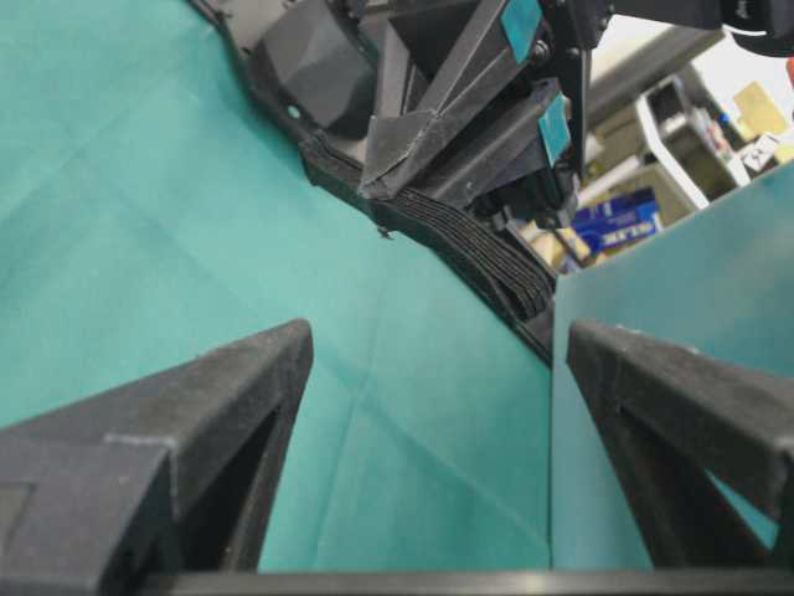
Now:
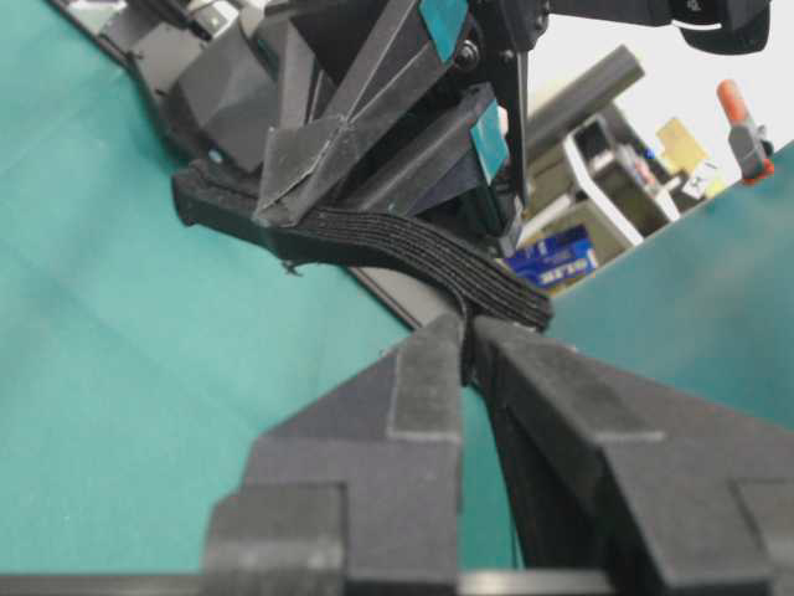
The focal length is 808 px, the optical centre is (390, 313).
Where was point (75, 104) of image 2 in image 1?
[171, 59]
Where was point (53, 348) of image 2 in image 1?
[152, 281]
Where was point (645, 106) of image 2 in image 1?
[724, 68]
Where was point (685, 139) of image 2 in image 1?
[764, 105]
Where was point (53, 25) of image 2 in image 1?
out of view
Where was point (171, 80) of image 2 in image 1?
[256, 38]
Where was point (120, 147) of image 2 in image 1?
[211, 100]
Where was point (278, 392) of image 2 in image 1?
[344, 334]
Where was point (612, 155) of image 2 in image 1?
[685, 118]
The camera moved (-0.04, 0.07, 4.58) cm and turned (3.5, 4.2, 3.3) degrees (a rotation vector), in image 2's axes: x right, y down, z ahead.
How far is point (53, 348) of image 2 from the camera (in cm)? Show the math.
In image 1: (152, 281)
Lens distortion: small
Corrected for the turn = (152, 281) rotated by (-3.5, -4.2, -3.3) degrees = (86, 346)
Disparity in x = 86 − 53 = 33 px
Pixels from centre = 86 − 390 = -304 px
Depth = (focal length × move right − pixels from centre × move ahead) ÷ disparity = (808 × (-0.04) − (-304) × 4.58) ÷ 33 = (-32.32 − (-1392.32)) ÷ 33 = 1360 ÷ 33 = 41.2 cm
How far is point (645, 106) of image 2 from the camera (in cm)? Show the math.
In image 1: (724, 68)
Lens distortion: small
Corrected for the turn = (724, 68) rotated by (-3.5, -4.2, -3.3) degrees = (639, 110)
Disparity in x = 639 − 645 = -6 px, too small to triangulate
Depth by eye ≈ 231.7 cm
